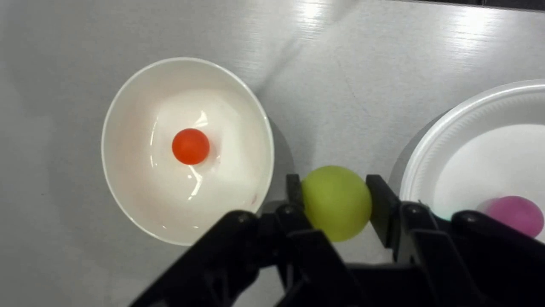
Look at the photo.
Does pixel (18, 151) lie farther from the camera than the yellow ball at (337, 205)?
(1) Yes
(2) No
1
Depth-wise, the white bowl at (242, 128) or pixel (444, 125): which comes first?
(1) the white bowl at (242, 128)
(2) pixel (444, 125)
2
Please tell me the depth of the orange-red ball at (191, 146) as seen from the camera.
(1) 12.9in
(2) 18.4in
1
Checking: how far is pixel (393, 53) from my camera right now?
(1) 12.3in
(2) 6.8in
1
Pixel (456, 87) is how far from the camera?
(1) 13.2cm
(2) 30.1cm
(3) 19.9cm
2
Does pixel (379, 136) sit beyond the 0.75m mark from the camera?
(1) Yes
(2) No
2
